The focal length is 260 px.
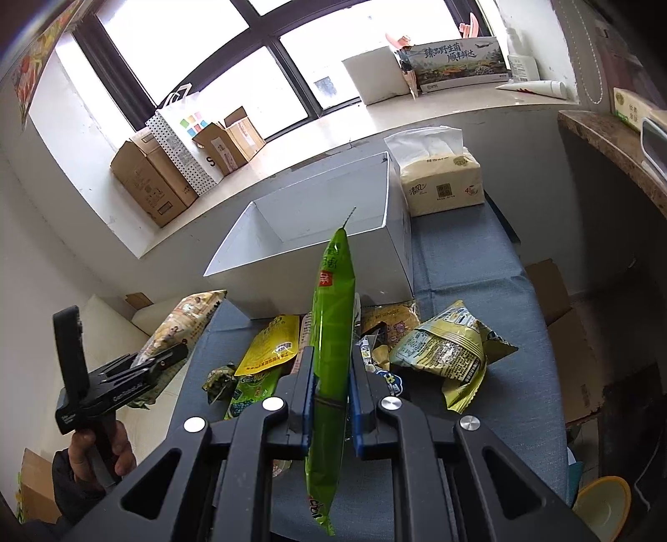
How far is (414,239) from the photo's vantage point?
0.38 metres

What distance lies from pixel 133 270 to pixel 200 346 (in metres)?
0.77

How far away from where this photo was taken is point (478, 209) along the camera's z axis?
0.36 meters

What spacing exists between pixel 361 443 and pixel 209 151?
1022 millimetres

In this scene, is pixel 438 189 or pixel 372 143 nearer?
pixel 438 189

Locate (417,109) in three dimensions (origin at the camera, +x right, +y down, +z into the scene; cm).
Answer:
(19.8, -39.8, 44.3)

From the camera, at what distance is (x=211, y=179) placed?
82.3 centimetres

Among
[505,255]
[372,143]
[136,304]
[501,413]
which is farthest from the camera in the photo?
[136,304]

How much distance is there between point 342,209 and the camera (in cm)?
45.8

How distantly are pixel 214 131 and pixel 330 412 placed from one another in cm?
95.9

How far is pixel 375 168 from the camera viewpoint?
38.3 centimetres

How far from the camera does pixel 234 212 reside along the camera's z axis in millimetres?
615

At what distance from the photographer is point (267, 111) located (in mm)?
884

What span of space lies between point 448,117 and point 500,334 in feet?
1.31

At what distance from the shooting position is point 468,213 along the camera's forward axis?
36.1cm

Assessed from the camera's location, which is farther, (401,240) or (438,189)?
(438,189)

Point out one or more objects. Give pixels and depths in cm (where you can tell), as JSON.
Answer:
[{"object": "yellow packet", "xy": [271, 344], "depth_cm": 31.8}, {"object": "tissue pack", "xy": [442, 184], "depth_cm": 35.0}, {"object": "green seaweed snack packet", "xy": [334, 334], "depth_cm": 9.2}, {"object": "white box", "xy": [317, 259]}, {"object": "crumpled yellow-green bag", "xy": [450, 346], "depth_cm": 20.1}]

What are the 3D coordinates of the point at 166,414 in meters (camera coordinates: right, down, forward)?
(-0.623, 0.483, 0.757)
